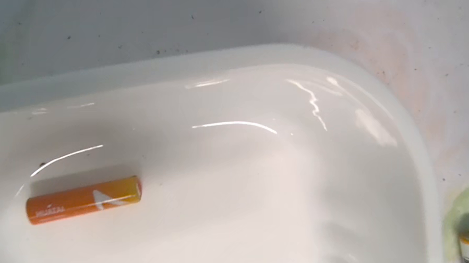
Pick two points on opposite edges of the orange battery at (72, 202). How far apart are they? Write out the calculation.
Actual size ≈ 4.4 cm
Opposite edges: (27, 212), (141, 188)
Apparent size = √((141 − 27)² + (212 − 188)²) = 116 px
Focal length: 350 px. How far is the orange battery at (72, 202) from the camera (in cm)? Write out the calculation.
Distance = focal length × actual size / apparent size = 350 × 4.4 / 116 = 13.3 cm
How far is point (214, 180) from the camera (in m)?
0.151
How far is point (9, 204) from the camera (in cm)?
14.1
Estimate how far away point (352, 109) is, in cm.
10.2
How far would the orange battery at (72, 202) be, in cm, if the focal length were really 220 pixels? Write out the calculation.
Distance = focal length × actual size / apparent size = 220 × 4.4 / 116 = 8.3 cm
